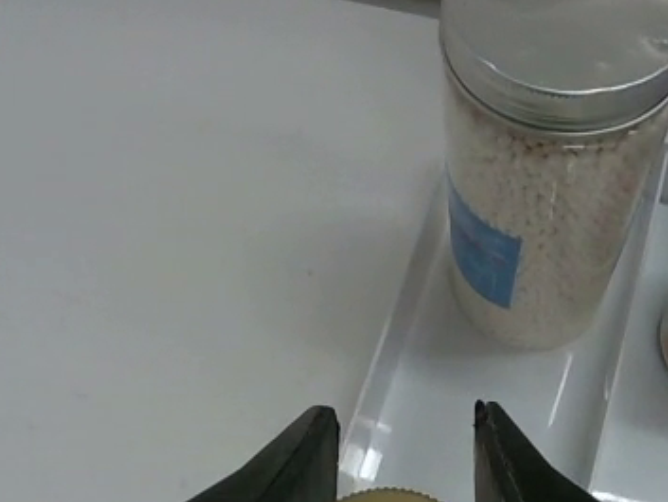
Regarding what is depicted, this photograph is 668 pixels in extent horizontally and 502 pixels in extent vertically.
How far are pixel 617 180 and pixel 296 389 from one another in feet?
0.51

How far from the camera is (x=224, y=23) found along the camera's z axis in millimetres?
382

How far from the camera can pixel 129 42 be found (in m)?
0.38

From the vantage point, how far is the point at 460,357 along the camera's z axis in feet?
0.92

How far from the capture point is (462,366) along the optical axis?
278 mm

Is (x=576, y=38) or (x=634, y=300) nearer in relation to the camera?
(x=576, y=38)

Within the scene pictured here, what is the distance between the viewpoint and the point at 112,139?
14.06 inches

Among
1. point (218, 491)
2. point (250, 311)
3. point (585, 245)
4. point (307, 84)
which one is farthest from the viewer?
point (307, 84)

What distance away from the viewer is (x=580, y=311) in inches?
9.84

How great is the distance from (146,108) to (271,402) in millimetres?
156

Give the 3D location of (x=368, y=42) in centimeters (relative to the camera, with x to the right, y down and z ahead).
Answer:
(1.7, -9.8, 36.4)

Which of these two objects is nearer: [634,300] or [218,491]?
[218,491]

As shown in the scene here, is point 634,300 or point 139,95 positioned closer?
point 634,300

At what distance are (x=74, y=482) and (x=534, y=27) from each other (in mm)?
228

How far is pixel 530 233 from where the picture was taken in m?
0.20

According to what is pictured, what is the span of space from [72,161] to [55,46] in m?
0.07

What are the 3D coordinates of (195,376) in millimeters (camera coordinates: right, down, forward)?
(-53, 49, 296)

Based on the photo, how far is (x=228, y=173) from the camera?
0.34 m

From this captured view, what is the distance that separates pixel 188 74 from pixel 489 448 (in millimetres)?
295

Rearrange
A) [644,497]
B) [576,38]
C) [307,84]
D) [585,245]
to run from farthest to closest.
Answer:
[307,84] → [644,497] → [585,245] → [576,38]

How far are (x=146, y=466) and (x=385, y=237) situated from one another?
0.420 ft

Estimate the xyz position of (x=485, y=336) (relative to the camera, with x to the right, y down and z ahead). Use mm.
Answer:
(58, 33, 281)

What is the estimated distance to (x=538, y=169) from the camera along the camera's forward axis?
0.576ft
